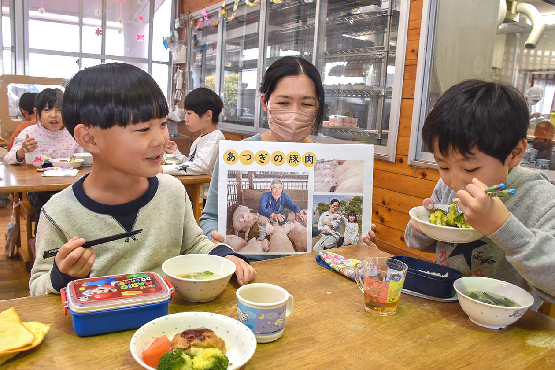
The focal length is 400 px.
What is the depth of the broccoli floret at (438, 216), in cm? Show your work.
Edge pixels: (429, 216), (446, 216)
Physical span: about 5.1 cm
Span in the image = 446 - 429 = 17 px
Depth = focal length * physical span / span in the image = 400 * 5.1 / 17 = 120.0 cm
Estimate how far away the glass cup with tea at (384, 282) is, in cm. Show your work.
Edge pixels: (381, 257), (381, 315)
Physical span: about 13.8 cm
Span in the image = 315 - 257 = 58 px
Depth = focal length * physical span / span in the image = 400 * 13.8 / 58 = 95.2 cm
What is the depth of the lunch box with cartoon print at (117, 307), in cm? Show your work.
Edge pixels: (63, 307), (174, 291)
Physical span: about 22.2 cm
Span in the image = sqrt((174 - 63)^2 + (307 - 291)^2) = 112 px
Depth = focal length * physical span / span in the image = 400 * 22.2 / 112 = 79.3 cm
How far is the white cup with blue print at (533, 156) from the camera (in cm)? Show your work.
Edge pixels: (533, 148), (532, 167)
Physical span: about 11.9 cm
Span in the image = sqrt((533 - 532)^2 + (167 - 148)^2) = 19 px
Depth = focal length * physical span / span in the image = 400 * 11.9 / 19 = 250.5 cm
